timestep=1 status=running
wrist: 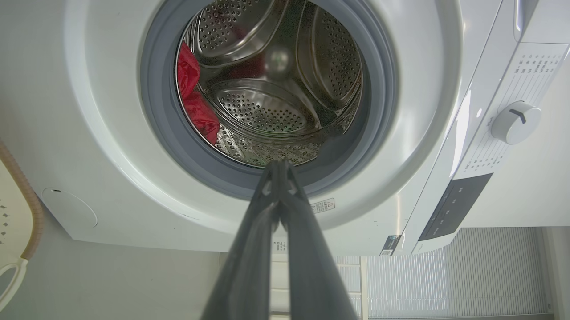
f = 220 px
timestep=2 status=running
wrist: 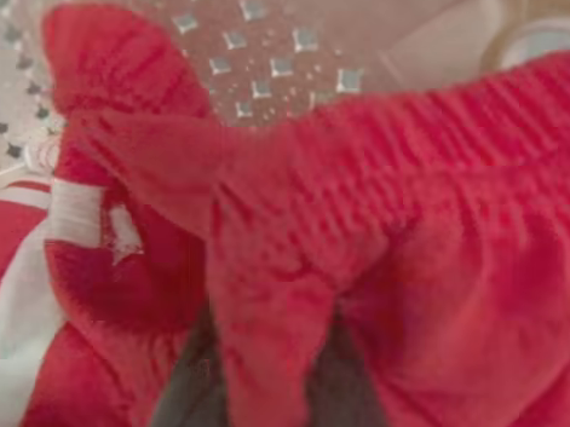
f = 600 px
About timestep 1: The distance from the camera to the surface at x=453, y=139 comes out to 30.0 cm.
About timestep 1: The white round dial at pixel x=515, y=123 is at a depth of 26.9 cm.
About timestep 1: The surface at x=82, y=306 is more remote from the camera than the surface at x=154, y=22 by 26.5 cm.
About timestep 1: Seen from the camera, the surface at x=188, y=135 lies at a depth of 38.4 cm.
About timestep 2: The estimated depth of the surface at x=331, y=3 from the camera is 13.2 cm.
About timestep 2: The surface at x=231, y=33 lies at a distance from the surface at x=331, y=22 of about 2.5 cm.
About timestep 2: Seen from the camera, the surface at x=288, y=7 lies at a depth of 13.6 cm.
